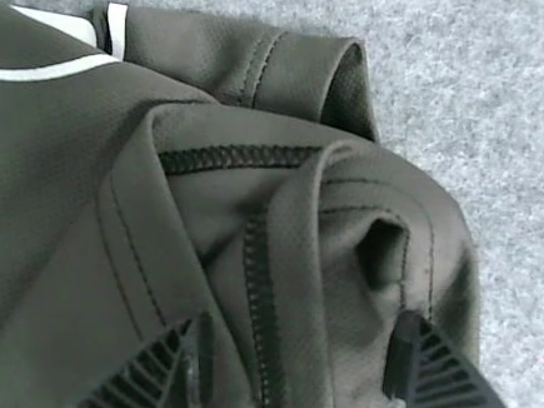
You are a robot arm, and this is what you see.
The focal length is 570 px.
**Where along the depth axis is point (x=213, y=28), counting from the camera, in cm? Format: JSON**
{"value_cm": 17.1}

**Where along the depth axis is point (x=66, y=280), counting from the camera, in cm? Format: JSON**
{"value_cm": 13.6}

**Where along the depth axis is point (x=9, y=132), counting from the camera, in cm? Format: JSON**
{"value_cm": 15.0}

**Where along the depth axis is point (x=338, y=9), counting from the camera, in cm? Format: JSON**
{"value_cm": 17.3}

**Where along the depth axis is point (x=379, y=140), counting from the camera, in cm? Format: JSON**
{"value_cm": 16.8}

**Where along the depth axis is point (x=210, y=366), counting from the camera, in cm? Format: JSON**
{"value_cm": 12.1}

